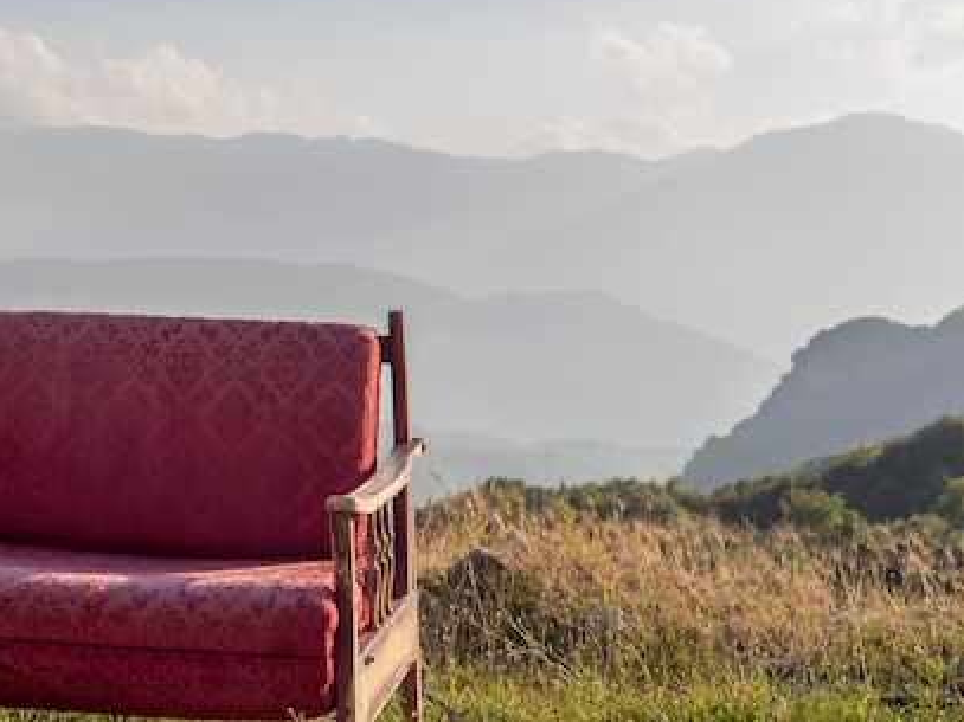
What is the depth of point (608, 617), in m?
5.789
